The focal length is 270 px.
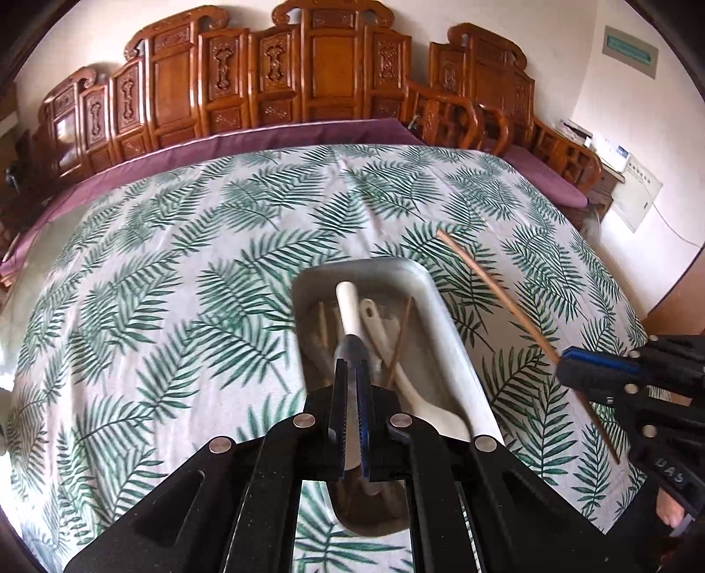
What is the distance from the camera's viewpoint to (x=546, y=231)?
417 millimetres

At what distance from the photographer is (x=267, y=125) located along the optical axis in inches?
37.48

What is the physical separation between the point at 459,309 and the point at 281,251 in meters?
0.217

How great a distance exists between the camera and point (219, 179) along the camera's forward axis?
424 millimetres

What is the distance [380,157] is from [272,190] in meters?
0.244

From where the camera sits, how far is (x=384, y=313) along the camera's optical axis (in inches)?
10.57

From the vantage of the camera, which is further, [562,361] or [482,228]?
[482,228]

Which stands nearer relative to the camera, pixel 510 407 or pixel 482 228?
pixel 510 407

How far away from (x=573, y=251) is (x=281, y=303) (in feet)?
1.729

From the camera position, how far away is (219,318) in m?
0.255

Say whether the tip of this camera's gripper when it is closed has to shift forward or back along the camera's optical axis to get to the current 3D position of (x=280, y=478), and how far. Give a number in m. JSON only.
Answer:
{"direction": "back", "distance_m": 0.074}

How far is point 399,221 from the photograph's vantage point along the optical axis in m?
0.371

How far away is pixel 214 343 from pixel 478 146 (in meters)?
0.843

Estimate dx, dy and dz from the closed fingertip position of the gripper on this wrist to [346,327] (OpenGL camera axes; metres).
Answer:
(-0.004, 0.014, -0.076)

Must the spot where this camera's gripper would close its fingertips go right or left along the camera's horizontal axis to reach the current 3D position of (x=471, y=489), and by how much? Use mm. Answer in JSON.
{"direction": "right", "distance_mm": 34}

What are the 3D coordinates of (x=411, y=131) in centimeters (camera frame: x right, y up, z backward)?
(24.5, 69.8, -94.9)

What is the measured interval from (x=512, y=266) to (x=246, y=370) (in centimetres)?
36.1

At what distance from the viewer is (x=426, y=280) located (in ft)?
0.778

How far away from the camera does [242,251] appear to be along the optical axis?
0.314m

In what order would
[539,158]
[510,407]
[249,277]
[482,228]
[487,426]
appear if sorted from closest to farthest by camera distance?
[487,426] < [510,407] < [249,277] < [482,228] < [539,158]

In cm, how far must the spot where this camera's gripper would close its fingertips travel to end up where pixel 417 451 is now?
6.7

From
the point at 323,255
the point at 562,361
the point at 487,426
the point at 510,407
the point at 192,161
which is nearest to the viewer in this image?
the point at 562,361

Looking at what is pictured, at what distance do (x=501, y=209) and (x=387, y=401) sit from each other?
0.477m

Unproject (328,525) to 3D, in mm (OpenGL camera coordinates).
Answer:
(-17, -170, -151)

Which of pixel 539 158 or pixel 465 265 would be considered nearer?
pixel 465 265

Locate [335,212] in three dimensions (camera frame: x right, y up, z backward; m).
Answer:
(-0.023, 0.124, -0.372)

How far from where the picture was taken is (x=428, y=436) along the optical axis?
7.2 cm
